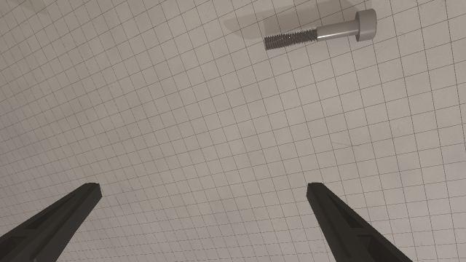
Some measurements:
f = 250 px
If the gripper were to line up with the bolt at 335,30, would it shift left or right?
right
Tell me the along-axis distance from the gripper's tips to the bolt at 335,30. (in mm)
58 millimeters
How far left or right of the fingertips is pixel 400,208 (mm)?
right: 122 millimeters
